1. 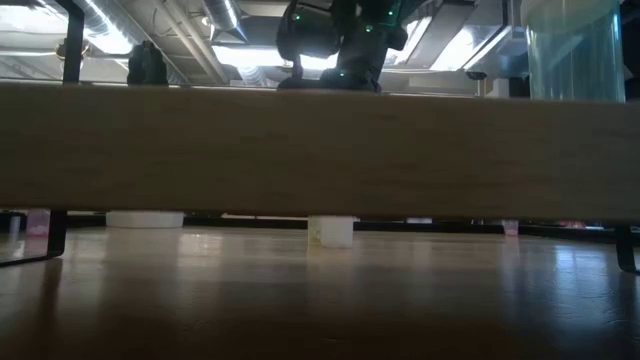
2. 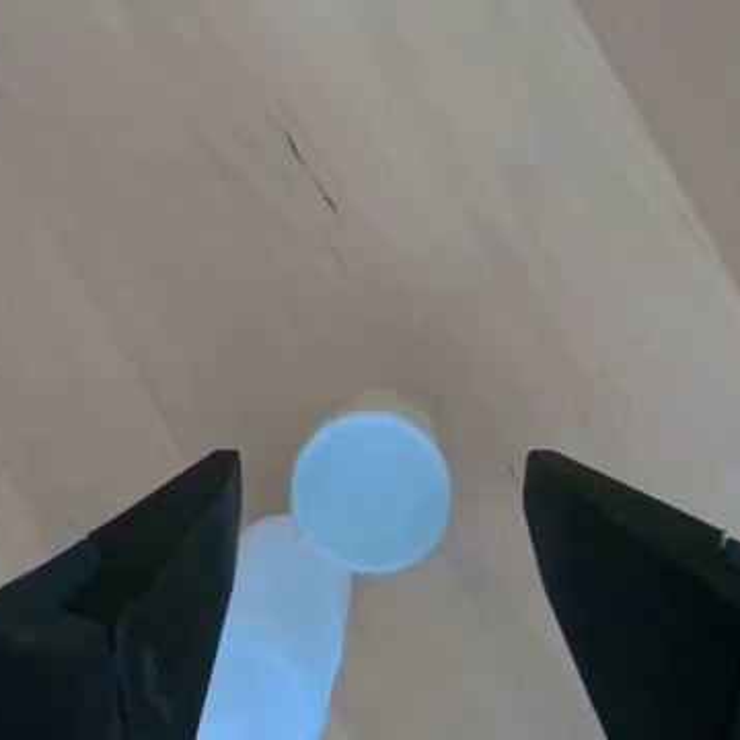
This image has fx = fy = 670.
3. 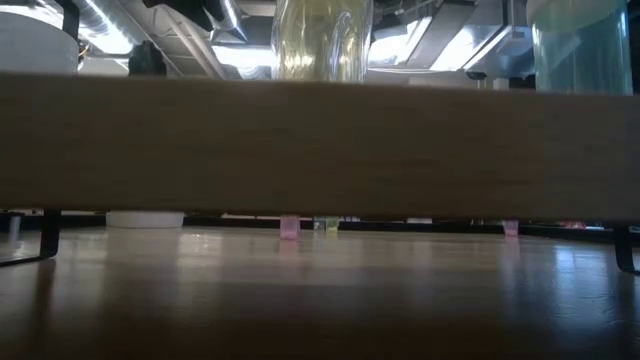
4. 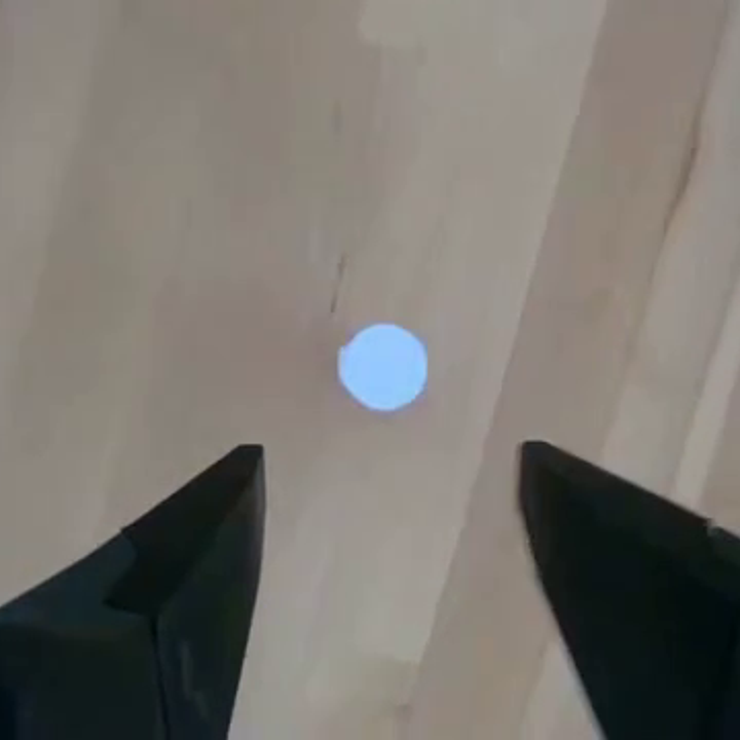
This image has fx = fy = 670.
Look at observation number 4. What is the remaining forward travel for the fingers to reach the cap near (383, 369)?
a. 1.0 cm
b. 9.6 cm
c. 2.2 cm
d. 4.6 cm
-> b. 9.6 cm
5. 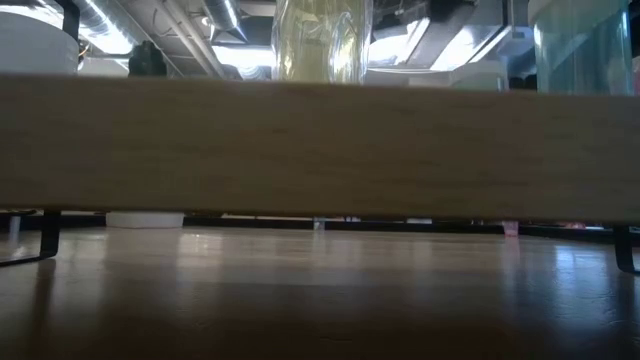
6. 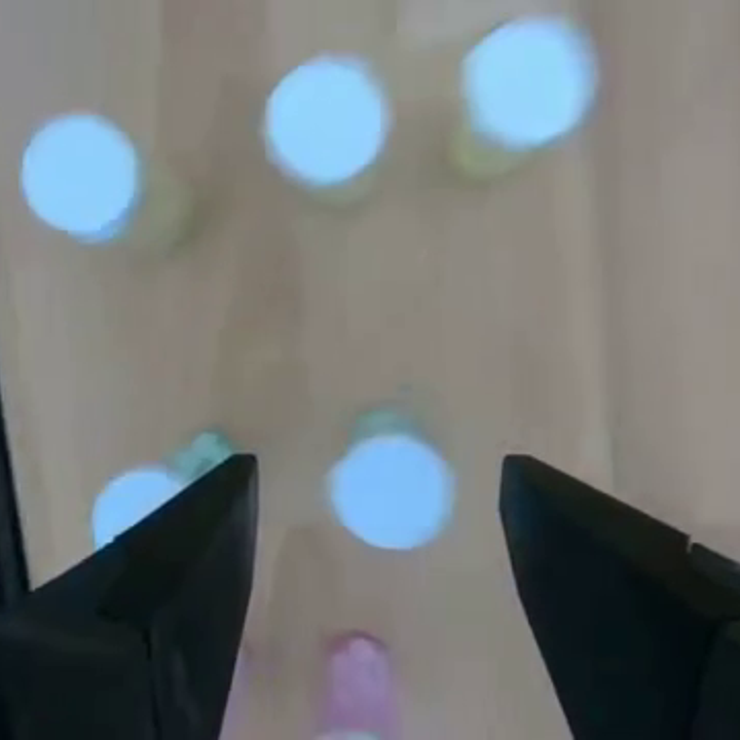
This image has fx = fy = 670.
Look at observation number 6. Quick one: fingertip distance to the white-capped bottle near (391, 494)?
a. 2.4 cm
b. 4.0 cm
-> b. 4.0 cm
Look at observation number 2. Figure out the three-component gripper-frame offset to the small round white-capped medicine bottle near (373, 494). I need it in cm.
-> 0.3 cm to the left / 0.2 cm down / 0.2 cm back
